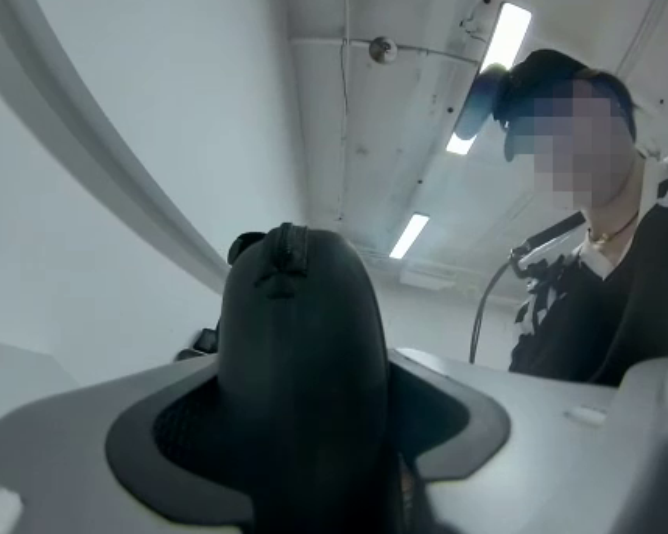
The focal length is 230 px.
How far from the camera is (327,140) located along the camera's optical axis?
224.8 cm

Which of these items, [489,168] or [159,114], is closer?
[159,114]

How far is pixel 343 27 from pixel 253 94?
0.984m

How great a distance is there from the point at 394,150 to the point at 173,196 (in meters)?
2.168

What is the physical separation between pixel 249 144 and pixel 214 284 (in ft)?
3.057

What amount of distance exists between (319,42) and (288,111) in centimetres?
62.3

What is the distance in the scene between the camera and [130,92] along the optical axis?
0.436m

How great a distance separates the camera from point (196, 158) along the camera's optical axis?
0.837 m

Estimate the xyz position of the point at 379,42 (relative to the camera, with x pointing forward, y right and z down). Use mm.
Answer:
(1312, 383, -1686)

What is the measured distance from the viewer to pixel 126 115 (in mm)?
462

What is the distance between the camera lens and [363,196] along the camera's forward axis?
2.965 metres

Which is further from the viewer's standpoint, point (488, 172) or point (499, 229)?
point (499, 229)

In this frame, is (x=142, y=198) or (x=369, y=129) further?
(x=369, y=129)

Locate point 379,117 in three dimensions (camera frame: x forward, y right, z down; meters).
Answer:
(1.931, 0.448, -1.395)

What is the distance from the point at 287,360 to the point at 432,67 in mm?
2254

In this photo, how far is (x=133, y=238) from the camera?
0.743 meters

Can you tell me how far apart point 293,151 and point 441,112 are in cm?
141.1

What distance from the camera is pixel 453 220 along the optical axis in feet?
9.965

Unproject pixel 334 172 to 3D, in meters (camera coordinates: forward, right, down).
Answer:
(2.639, 0.009, -1.129)

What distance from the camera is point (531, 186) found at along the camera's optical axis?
7.201ft

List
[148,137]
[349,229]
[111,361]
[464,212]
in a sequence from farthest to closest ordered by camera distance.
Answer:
1. [349,229]
2. [464,212]
3. [111,361]
4. [148,137]

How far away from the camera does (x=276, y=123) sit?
1485mm

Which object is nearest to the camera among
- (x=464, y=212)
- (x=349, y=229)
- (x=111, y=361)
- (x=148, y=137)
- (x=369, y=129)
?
(x=148, y=137)
